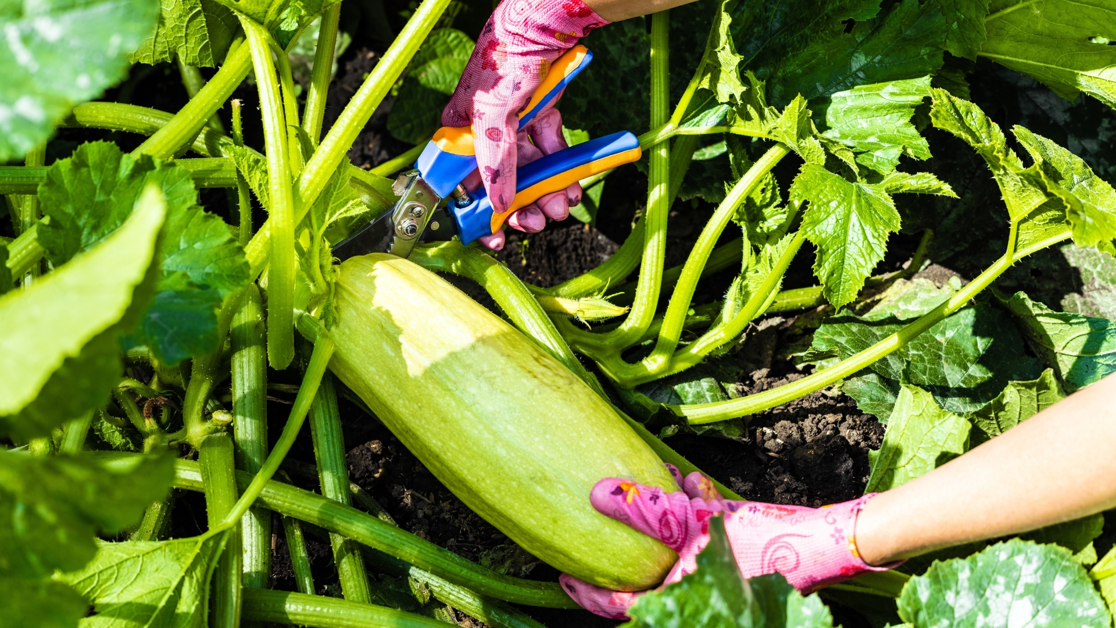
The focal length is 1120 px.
The image puts the zucchini at <494, 418> at a depth of 70.1 cm.
In this image, the depth of the blue handle at <538, 178> is roughly 76.1 cm.
In this image, the depth of the thick green stalk at <385, 540> is roughly 71.0 cm.
